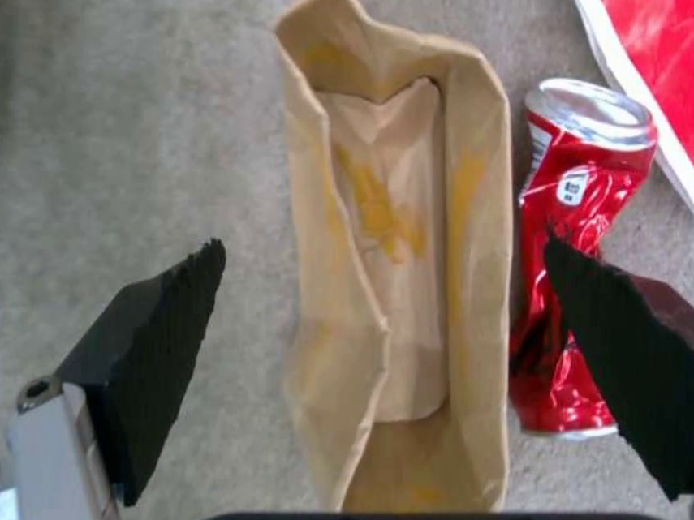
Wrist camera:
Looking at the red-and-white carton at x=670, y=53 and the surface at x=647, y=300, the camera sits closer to the surface at x=647, y=300.
